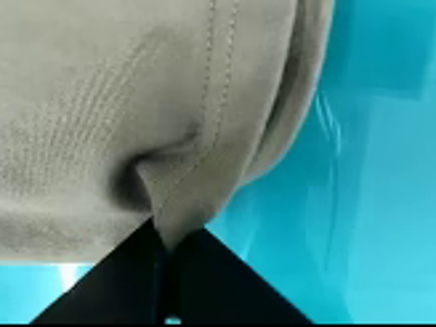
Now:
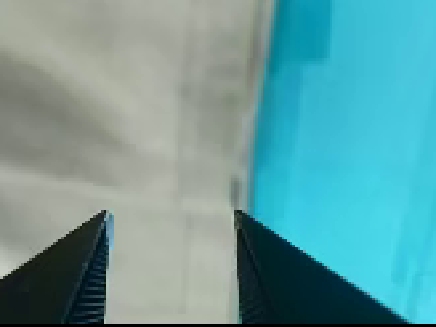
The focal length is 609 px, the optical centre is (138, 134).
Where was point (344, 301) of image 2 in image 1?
on the gripper
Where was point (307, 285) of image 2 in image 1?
on the gripper
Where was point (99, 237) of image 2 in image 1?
on the gripper
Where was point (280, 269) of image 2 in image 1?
on the gripper
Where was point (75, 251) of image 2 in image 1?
on the gripper
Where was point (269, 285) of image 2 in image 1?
on the gripper
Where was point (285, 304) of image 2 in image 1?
on the gripper
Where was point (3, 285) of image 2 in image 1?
on the gripper
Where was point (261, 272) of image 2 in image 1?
on the gripper
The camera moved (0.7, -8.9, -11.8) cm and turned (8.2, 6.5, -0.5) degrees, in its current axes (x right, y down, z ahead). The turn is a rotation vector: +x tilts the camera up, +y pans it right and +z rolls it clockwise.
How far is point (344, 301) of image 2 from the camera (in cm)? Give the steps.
Same point in image 1: it moves with the camera, so can't triangulate
Depth by eye ≈ 11.4 cm
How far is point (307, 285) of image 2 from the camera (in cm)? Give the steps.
Same point in image 1: it moves with the camera, so can't triangulate
Depth by eye ≈ 12.2 cm
